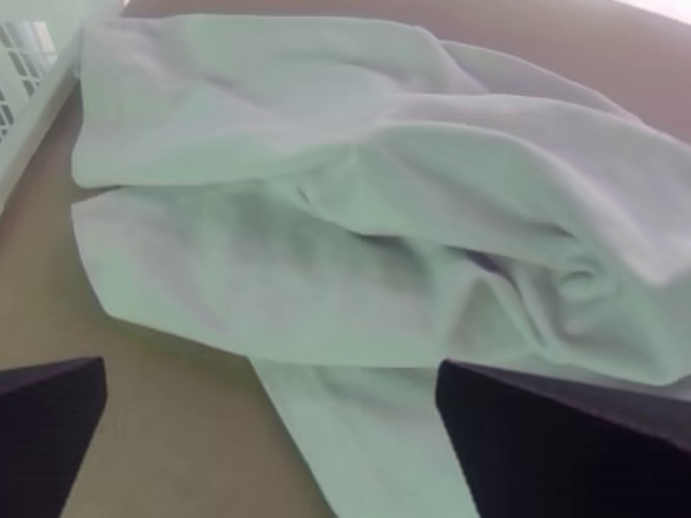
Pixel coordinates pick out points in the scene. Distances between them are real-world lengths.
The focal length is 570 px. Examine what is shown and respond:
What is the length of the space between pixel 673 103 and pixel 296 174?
314 mm

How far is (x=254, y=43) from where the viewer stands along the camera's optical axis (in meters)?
0.35

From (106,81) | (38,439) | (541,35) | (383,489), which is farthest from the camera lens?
(541,35)

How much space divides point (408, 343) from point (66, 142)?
0.837ft

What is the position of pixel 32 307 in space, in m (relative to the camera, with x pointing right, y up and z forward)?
(-0.175, -0.029, 0.285)

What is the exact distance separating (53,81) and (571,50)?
0.39m

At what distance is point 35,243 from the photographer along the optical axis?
30.5 centimetres

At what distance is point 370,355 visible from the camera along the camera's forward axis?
0.27 meters

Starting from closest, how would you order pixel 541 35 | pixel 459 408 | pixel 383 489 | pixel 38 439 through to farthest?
pixel 38 439 < pixel 459 408 < pixel 383 489 < pixel 541 35

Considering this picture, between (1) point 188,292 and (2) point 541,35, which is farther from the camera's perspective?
(2) point 541,35

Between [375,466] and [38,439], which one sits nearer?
[38,439]

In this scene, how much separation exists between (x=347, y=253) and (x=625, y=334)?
0.14 meters

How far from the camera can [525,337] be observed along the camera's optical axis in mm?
233

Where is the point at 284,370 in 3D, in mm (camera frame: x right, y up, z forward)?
(-29, -55, 275)

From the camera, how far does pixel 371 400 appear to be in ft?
0.89

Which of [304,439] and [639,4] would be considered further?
[639,4]

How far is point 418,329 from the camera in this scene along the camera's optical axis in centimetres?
27.2

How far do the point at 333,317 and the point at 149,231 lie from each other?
0.11m

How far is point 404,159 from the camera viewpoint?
0.27m

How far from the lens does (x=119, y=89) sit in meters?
0.33

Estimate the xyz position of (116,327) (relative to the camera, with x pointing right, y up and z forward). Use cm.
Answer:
(-12.1, -3.8, 28.3)

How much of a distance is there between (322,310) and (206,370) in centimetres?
6.5

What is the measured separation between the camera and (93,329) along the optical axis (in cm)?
28.2
